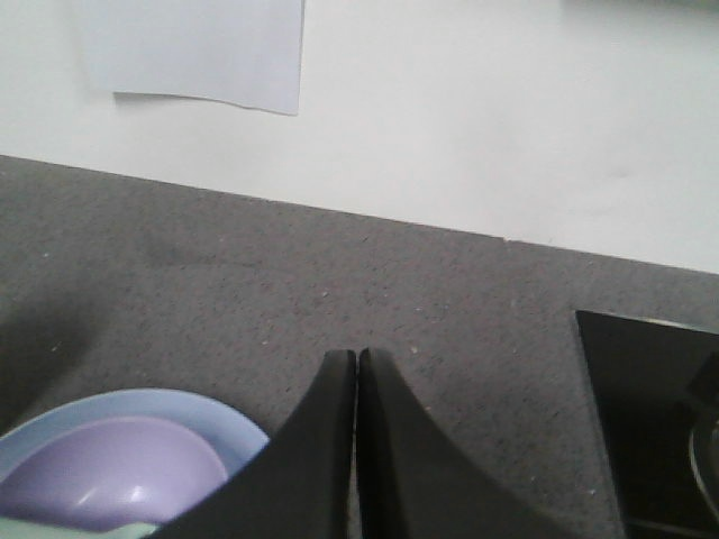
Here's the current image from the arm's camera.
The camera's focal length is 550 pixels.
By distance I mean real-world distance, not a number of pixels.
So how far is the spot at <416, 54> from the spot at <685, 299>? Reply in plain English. Close to 362 millimetres.
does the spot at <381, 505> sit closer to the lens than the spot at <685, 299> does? Yes.
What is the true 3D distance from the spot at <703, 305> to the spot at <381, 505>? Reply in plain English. Around 598 millimetres.
